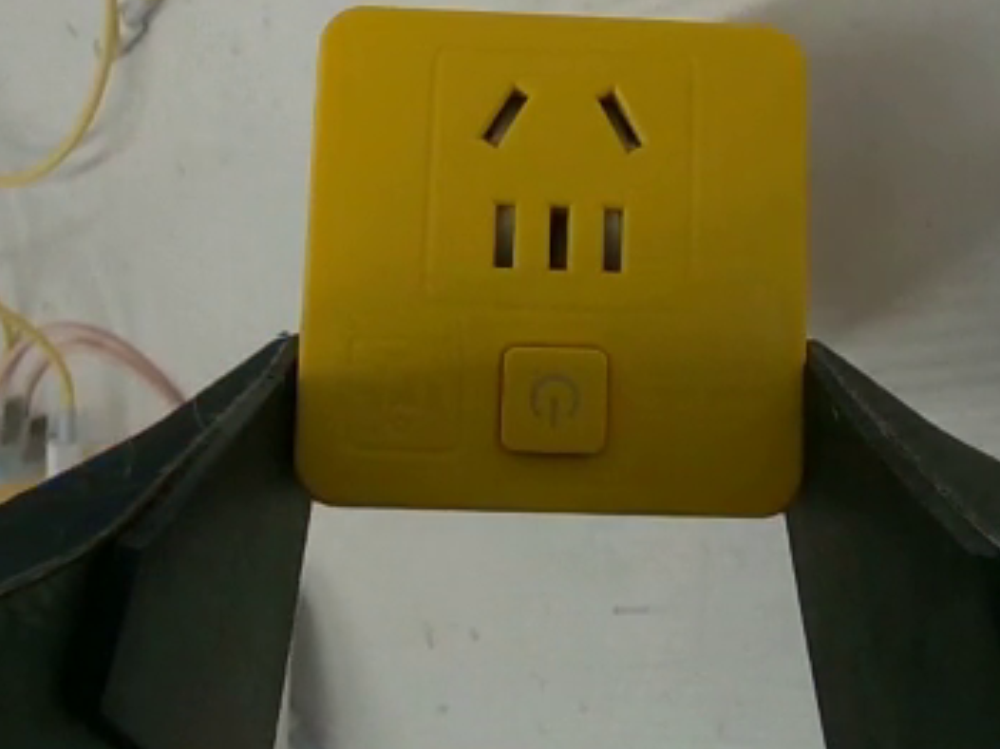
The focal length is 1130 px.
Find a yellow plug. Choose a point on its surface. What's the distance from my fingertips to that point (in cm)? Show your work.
Where the fingertips would meet: pixel (550, 369), depth ≈ 14.9 cm
Yellow plug: pixel (554, 257), depth ≈ 12.6 cm
Forward = object depth - fingertip depth = 12.6 - 14.9 = -2.3 cm
Right of the fingertips ≈ 0.1 cm
Down from the fingertips ≈ -1.5 cm
Total distance = √(forward² + right² + down²) = √((-2.3)² + 0.1² + (-1.5)²) = 2.7 cm
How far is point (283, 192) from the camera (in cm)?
26.9
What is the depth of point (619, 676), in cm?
24.2
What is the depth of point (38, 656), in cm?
6.7
